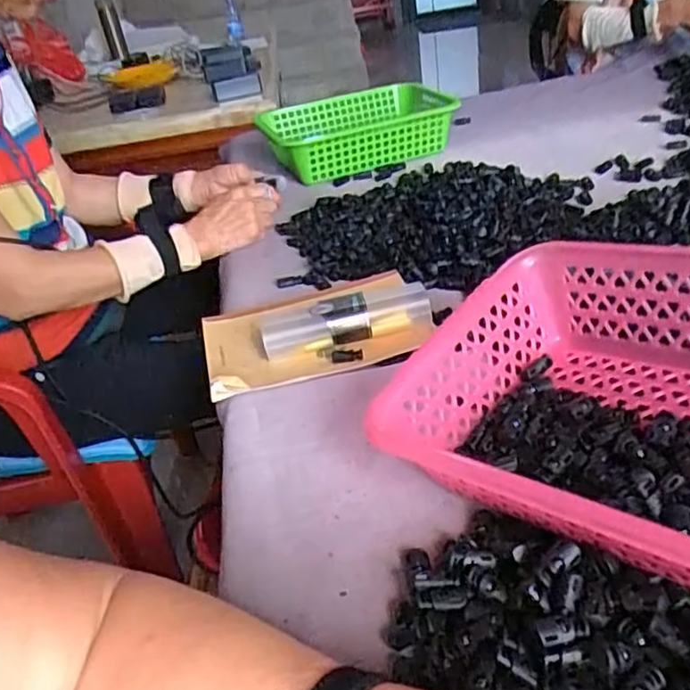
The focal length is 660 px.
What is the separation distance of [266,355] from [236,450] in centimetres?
13.7

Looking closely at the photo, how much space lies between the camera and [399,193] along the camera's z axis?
0.871m

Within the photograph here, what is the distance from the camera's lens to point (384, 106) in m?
1.151

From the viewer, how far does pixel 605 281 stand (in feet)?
1.512

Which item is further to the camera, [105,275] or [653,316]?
[105,275]

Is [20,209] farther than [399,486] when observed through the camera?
Yes

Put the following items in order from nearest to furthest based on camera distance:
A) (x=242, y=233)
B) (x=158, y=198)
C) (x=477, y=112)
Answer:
(x=242, y=233)
(x=158, y=198)
(x=477, y=112)

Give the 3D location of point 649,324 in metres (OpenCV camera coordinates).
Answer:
(0.212, -0.014, 0.452)

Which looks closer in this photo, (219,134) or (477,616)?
(477,616)

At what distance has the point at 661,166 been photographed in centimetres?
88.8

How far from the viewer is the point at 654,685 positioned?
0.282 meters

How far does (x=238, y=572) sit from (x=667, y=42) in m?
1.303

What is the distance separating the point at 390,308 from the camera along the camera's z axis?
1.974 ft

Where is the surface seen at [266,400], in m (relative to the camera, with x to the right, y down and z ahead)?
(-0.065, 0.046, 0.553)

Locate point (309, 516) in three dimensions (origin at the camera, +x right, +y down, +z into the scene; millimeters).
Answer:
(-23, 112, 435)

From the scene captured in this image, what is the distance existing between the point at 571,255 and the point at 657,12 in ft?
3.296

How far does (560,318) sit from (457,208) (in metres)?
0.294

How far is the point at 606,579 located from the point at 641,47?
1.300m

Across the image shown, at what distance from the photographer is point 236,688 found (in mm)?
277

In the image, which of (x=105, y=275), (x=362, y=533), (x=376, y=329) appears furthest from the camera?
(x=105, y=275)

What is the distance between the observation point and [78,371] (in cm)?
81.9

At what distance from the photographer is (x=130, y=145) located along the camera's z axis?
1.787 metres

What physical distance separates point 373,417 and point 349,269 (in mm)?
357
